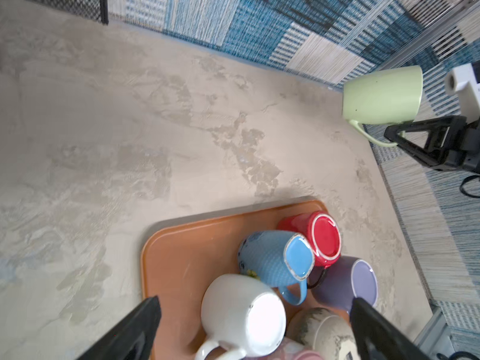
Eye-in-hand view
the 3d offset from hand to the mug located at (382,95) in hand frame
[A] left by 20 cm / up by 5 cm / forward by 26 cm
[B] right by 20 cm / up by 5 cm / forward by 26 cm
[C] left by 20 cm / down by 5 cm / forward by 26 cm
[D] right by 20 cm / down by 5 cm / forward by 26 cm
B
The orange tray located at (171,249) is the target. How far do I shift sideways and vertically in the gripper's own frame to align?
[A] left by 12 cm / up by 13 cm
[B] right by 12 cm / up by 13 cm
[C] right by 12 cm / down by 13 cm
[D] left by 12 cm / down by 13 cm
D
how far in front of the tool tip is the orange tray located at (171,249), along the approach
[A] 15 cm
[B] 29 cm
A
